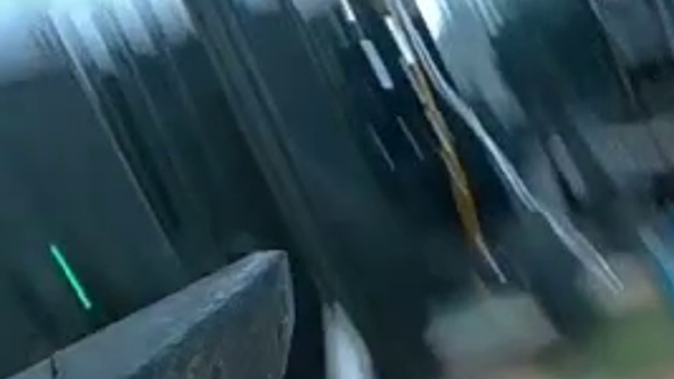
Question: Pixel column 97, row 36: more than 4.1 m from the lens or not?
(A) Yes (B) No
Answer: (B) No

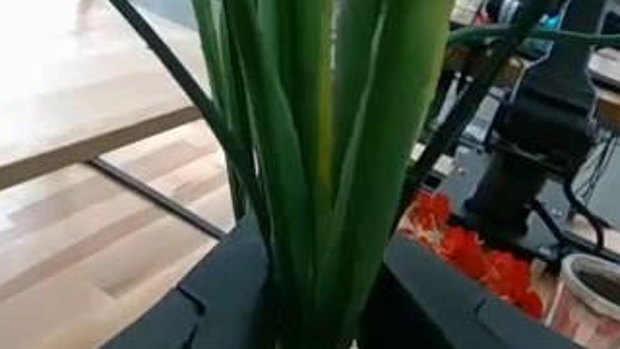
Question: Pixel column 293, row 309: more than 0.05 m from the lens or not?
(A) No (B) Yes
Answer: (B) Yes

